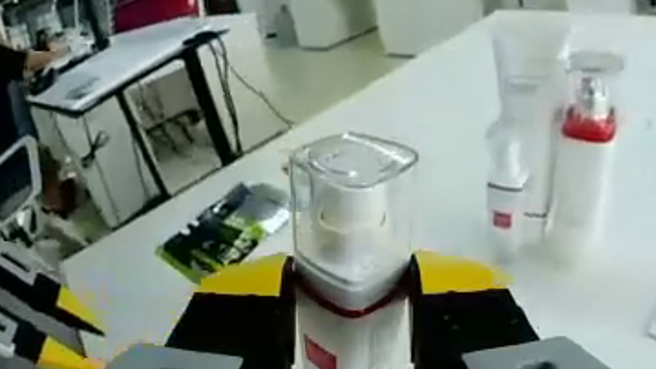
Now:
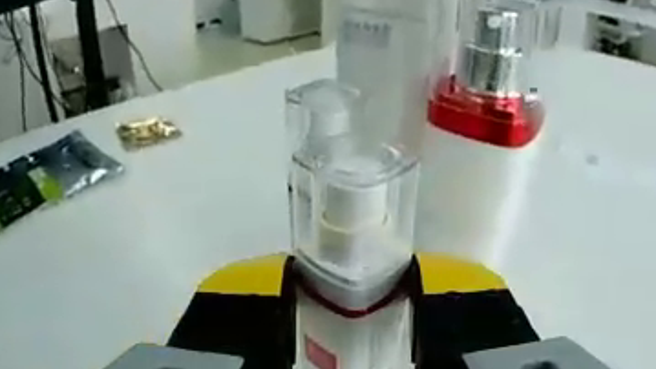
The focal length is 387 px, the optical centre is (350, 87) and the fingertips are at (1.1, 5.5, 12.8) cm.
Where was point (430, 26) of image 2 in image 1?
[557, 79]
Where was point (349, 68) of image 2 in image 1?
[513, 110]
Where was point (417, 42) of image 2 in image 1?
[552, 90]
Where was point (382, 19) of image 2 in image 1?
[530, 81]
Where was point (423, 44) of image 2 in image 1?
[555, 90]
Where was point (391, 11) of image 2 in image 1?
[536, 76]
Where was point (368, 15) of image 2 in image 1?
[521, 79]
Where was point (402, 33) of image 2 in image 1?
[544, 87]
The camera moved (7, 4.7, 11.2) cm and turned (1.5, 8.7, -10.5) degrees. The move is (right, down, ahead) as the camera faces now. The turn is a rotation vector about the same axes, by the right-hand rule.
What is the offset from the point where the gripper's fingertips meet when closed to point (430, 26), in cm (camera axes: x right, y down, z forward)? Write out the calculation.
In image 1: (557, 79)
Lens distortion: too large to triangulate
Depth ≈ 13.4 cm
Right of the camera = (x - centre x) * depth / focal length = (430 - 350) * 13.4 / 387 = 2.8 cm
Down from the camera = (y - centre y) * depth / focal length = (26 - 87) * 13.4 / 387 = -2.1 cm
From the fingertips = (right, down, depth) - fingertips = (2.8, -2.1, 13.4) - (1.1, 5.5, 12.8) = (1.7, -7.6, 0.6) cm
Between the fingers? no
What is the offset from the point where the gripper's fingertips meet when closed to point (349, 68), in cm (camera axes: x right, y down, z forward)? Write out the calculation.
In image 1: (513, 110)
Lens distortion: too large to triangulate
Depth ≈ 15.6 cm
Right of the camera = (x - centre x) * depth / focal length = (349 - 350) * 15.6 / 387 = 0.0 cm
Down from the camera = (y - centre y) * depth / focal length = (68 - 87) * 15.6 / 387 = -0.8 cm
From the fingertips = (right, down, depth) - fingertips = (0.0, -0.8, 15.6) - (1.1, 5.5, 12.8) = (-1.1, -6.3, 2.8) cm
Between the fingers? no
